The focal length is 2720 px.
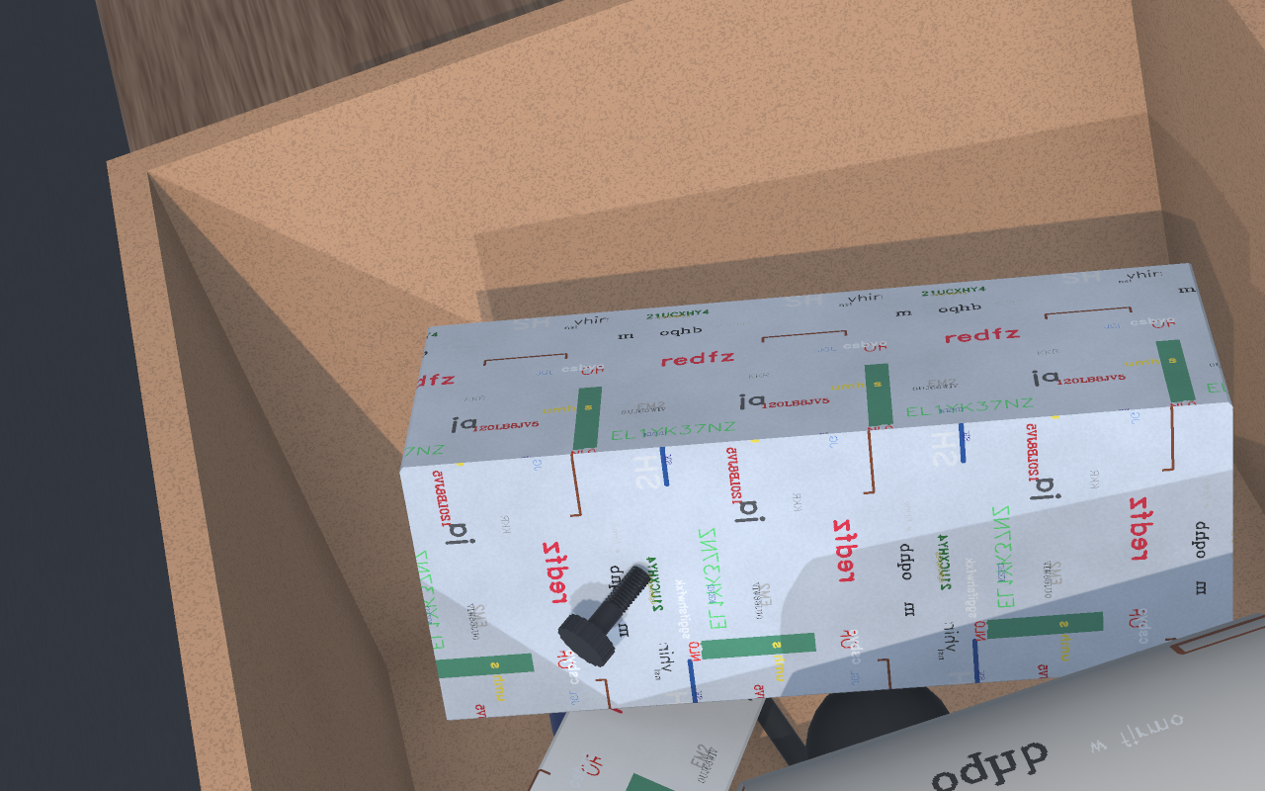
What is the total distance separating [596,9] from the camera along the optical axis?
2.441 ft

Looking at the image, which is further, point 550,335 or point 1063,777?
point 550,335

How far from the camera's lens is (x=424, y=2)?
1.158 m

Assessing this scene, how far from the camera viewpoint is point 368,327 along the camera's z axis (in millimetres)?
796

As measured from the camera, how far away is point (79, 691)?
2018 millimetres

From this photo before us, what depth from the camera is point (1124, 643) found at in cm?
68.4

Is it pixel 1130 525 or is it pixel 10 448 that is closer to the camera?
pixel 1130 525

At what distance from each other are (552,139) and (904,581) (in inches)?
6.87

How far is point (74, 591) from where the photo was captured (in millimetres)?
2095

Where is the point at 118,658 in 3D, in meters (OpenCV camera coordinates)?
(-0.385, 0.196, 2.033)

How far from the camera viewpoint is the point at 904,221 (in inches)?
32.19

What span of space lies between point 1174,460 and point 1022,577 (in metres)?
0.049

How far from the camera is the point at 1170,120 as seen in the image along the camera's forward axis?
0.786 meters

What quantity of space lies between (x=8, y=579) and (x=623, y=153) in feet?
4.746

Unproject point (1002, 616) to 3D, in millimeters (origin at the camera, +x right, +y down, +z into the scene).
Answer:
(93, 55, 681)

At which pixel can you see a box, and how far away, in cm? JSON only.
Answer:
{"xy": [822, 490], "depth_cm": 66.3}

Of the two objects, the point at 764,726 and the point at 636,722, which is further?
the point at 764,726

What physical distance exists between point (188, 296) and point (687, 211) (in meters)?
0.151
